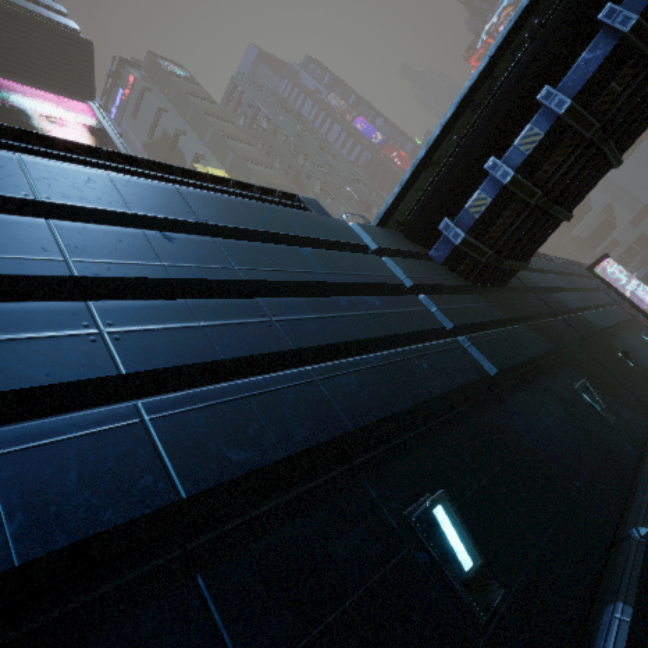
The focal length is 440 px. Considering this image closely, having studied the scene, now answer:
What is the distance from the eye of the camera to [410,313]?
6078 millimetres

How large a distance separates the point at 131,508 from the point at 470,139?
24.6 ft

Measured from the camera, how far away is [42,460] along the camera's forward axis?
2411 millimetres

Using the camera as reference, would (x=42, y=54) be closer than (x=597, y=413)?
No

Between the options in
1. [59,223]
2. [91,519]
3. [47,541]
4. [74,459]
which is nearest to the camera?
[47,541]

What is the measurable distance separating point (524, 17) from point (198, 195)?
5.92 m

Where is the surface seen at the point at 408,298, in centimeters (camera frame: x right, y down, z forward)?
(125, -39, 643)

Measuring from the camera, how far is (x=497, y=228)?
780 cm

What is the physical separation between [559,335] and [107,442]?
9.32 m

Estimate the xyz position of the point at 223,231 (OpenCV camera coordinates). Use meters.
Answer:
(-1.13, -1.07, 5.17)

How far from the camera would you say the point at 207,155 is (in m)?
59.7

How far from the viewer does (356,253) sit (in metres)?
6.67

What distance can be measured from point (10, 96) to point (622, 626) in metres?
67.7

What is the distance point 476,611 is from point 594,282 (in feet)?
65.6

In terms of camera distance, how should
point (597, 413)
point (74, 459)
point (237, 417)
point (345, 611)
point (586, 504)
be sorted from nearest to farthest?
1. point (74, 459)
2. point (345, 611)
3. point (237, 417)
4. point (586, 504)
5. point (597, 413)

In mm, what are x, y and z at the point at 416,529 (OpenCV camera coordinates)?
(747, 1617, 3563)

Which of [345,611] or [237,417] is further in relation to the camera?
[237,417]

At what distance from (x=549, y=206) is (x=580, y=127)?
1.40 metres

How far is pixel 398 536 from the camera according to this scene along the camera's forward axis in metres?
3.44

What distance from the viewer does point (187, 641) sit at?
2336mm

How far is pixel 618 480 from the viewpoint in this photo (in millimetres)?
6091

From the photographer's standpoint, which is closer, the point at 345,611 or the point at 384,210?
the point at 345,611

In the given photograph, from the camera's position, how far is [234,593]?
2.60 metres
